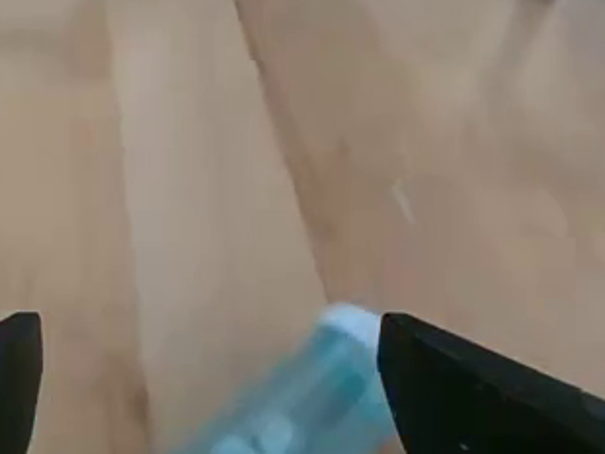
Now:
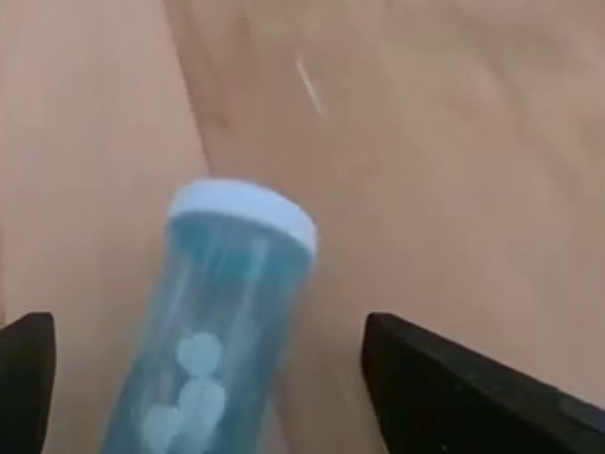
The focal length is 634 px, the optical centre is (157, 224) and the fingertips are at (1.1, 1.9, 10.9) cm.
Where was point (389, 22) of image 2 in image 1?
[468, 153]
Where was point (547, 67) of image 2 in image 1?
[602, 200]
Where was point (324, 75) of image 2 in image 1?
[417, 198]
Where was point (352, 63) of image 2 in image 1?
[439, 188]
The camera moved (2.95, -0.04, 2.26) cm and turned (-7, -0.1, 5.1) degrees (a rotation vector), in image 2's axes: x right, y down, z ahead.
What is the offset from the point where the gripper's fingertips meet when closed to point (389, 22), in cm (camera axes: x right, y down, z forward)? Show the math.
Same point in image 1: (468, 153)
Lens distortion: small
Corrected for the turn = (468, 153) rotated by (7, 0.1, -5.1) degrees = (466, 45)
Shift in x = 466 − 389 = 77 px
Pixels from centre = 466 − 157 = 309 px
Depth = (focal length × move right − pixels from centre × move ahead) / shift = (634 × 2.95 − 309 × 2.26) / 77 = (1870.3 − 698.34) / 77 = 1171.96 / 77 = 15.2 cm
Right of the camera = (x − centre x) × depth / focal length = (389 − 157) × 15.2 / 634 = 5.6 cm
Down from the camera = (y − centre y) × depth / focal length = (22 − 224) × 15.2 / 634 = -4.8 cm
Offset = (right, down, depth) − fingertips = (5.6, -4.8, 15.2) − (1.1, 1.9, 10.9) = (4.5, -6.7, 4.3) cm
Would the fingertips close on that exact spot? no
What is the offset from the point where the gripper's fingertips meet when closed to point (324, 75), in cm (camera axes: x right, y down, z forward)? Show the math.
Same point in image 1: (417, 198)
Lens distortion: small
Corrected for the turn = (417, 198) rotated by (7, 0.1, -5.1) degrees = (415, 96)
Shift in x = 415 − 324 = 91 px
Pixels from centre = 415 − 157 = 258 px
Depth = (focal length × move right − pixels from centre × move ahead) / shift = (634 × 2.95 − 258 × 2.26) / 91 = (1870.3 − 583.08) / 91 = 1287.22 / 91 = 14.1 cm
Right of the camera = (x − centre x) × depth / focal length = (324 − 157) × 14.1 / 634 = 3.7 cm
Down from the camera = (y − centre y) × depth / focal length = (75 − 224) × 14.1 / 634 = -3.3 cm
Offset = (right, down, depth) − fingertips = (3.7, -3.3, 14.1) − (1.1, 1.9, 10.9) = (2.6, -5.2, 3.2) cm
Would the fingertips close on that exact spot? no
